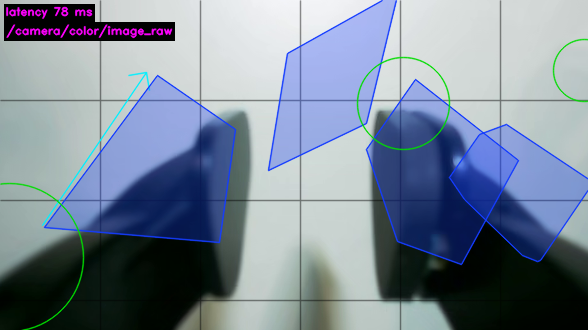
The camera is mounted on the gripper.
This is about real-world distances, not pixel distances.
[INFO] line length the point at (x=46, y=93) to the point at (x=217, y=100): 0.063m.
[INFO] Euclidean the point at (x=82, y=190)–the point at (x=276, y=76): 0.085m.
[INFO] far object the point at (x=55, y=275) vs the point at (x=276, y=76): The point at (x=276, y=76).
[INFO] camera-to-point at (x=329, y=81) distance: 0.178m.
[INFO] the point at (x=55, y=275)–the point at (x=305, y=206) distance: 0.120m.
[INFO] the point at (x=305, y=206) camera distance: 0.176m.
